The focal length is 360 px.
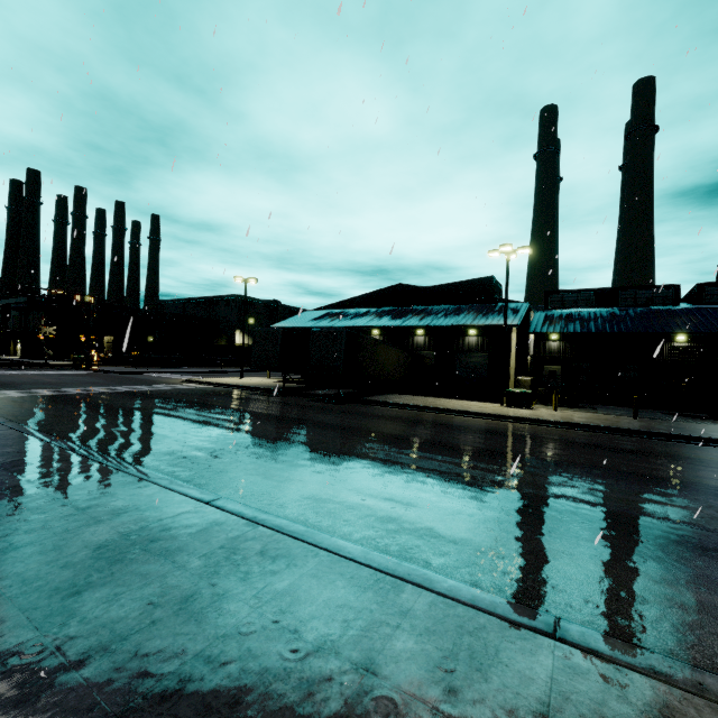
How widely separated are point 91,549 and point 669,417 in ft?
91.1

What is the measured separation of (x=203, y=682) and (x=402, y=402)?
19630 mm

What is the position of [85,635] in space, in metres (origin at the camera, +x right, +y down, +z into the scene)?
(-2.35, 2.38, 3.09)

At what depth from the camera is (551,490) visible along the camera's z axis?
8070mm

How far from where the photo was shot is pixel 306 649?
3053 millimetres

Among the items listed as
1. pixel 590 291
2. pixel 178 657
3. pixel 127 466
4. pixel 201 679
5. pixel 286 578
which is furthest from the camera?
pixel 590 291

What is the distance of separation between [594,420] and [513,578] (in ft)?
54.1

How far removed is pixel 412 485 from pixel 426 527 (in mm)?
2032

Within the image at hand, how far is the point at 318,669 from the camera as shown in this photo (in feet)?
9.38

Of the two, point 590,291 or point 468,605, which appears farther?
point 590,291

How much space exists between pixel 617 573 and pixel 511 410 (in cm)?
1649

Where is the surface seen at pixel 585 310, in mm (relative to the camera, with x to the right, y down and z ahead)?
(21409, -4622, 34000)

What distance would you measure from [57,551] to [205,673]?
114 inches

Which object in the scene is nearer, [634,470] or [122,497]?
[122,497]

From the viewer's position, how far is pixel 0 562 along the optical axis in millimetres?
4055

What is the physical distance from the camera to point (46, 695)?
254 centimetres

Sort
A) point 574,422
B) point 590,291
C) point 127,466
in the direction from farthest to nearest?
point 590,291 > point 574,422 > point 127,466

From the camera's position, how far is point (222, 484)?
7.54 metres

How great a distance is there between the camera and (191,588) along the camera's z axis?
3.77 m

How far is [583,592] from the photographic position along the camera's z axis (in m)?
4.43

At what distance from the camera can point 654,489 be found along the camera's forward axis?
848 centimetres

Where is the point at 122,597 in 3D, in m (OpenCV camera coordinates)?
(-2.36, 2.38, 3.58)
